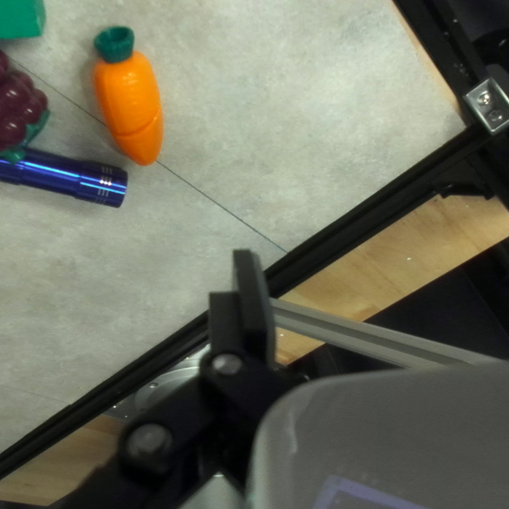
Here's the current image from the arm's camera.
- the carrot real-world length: 7.8 cm
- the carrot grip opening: 3.2 cm
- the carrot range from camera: 26.7 cm
